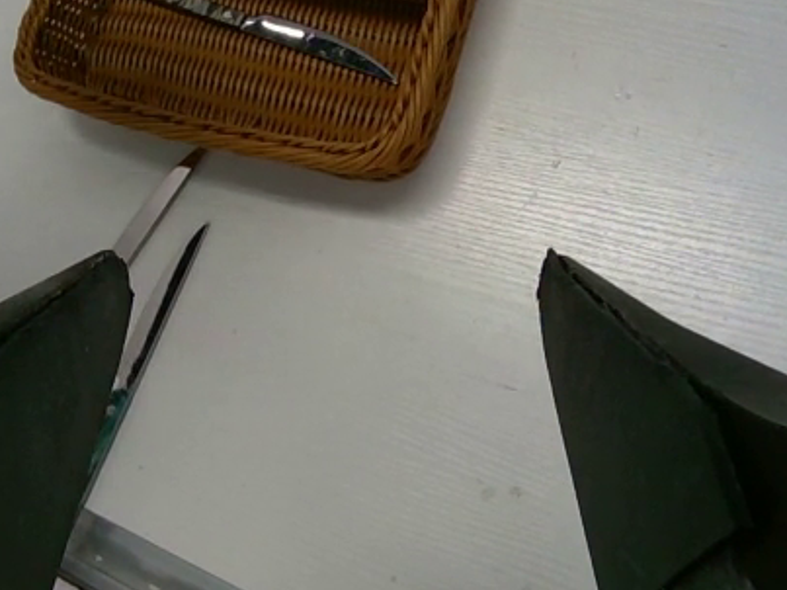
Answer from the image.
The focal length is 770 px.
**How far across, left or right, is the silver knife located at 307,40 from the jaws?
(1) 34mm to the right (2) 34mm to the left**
2

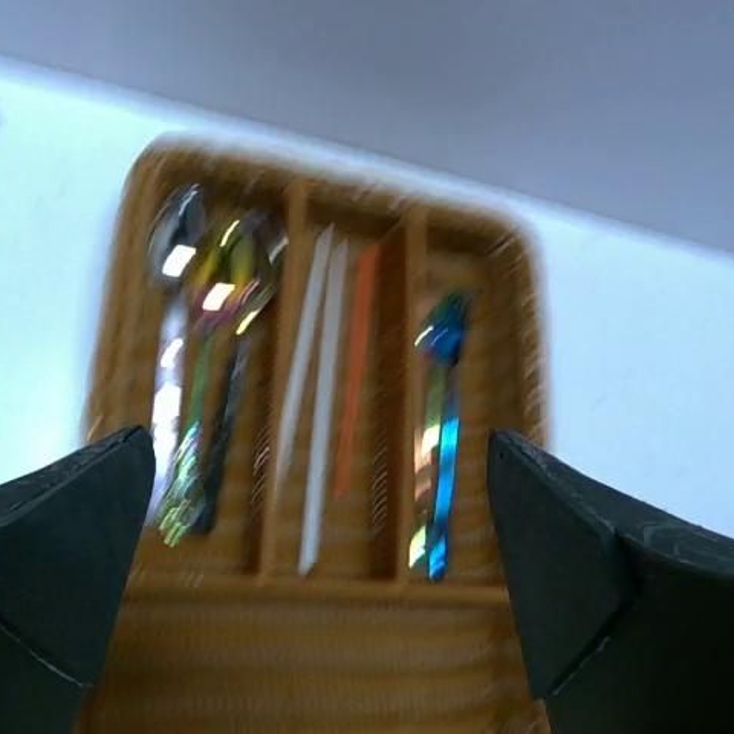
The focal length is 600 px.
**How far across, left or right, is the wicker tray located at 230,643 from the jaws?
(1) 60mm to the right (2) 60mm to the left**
2

